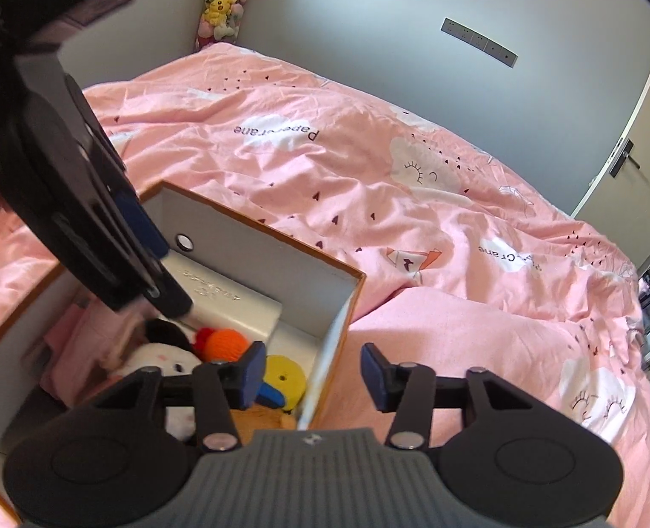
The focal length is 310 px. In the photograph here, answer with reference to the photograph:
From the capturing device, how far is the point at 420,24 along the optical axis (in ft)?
4.137

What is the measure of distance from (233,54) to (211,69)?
146 millimetres

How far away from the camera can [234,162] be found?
0.470 meters

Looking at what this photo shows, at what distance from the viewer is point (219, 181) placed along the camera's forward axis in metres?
0.422

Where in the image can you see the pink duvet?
[362, 178]

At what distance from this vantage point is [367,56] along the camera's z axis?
144.7 centimetres

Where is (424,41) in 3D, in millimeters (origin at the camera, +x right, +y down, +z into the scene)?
(546, -1207, 1317)

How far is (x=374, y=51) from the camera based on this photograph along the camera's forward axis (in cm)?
142.0

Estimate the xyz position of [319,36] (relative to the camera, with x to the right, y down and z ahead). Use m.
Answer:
(-0.015, -1.278, 1.419)

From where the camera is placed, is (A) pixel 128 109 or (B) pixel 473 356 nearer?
(B) pixel 473 356

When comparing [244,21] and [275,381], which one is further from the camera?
[244,21]

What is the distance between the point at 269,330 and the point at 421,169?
0.533 metres

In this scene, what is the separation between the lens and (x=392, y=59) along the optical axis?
56.13 inches

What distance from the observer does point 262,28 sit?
142.3 cm

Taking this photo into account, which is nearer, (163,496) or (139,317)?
(163,496)

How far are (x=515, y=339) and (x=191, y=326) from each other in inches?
13.21

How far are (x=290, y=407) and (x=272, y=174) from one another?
1.121 feet

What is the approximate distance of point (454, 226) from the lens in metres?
0.543
